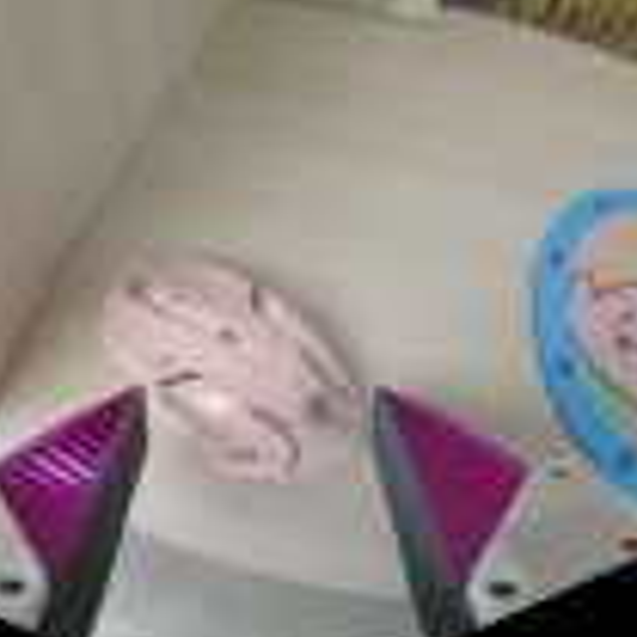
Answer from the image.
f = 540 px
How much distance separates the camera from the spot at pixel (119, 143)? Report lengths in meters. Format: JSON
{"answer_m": 0.274}
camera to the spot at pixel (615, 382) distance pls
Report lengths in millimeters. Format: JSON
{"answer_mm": 249}
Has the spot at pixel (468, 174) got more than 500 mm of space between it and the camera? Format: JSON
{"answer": false}
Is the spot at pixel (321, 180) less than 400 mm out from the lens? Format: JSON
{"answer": true}
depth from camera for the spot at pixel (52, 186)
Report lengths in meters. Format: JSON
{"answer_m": 0.221}
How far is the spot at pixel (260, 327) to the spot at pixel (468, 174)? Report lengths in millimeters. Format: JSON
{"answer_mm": 181}
